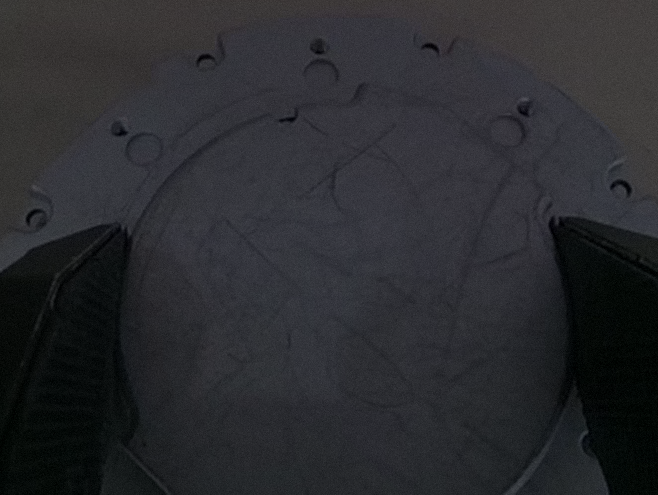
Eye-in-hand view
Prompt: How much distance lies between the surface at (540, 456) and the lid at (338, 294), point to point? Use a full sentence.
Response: From the surface at (540, 456) to the lid at (338, 294) it is 3.0 cm.

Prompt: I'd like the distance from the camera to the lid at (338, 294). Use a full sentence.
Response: The image puts the lid at (338, 294) at a depth of 9.7 cm.

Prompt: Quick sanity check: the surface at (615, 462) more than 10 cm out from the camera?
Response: No

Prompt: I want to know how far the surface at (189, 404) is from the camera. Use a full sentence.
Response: The camera is separated from the surface at (189, 404) by 9.2 cm.

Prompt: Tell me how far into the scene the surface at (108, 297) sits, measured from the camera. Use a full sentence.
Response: From the viewpoint of this photo, the surface at (108, 297) is 8.9 cm away.

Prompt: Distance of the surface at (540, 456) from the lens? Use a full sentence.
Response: The surface at (540, 456) sits 9.5 cm from the camera.

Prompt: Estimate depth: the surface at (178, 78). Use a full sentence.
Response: In camera coordinates, the surface at (178, 78) has a depth of 10.9 cm.

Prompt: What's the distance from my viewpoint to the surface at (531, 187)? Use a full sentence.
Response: In camera coordinates, the surface at (531, 187) has a depth of 10.4 cm.

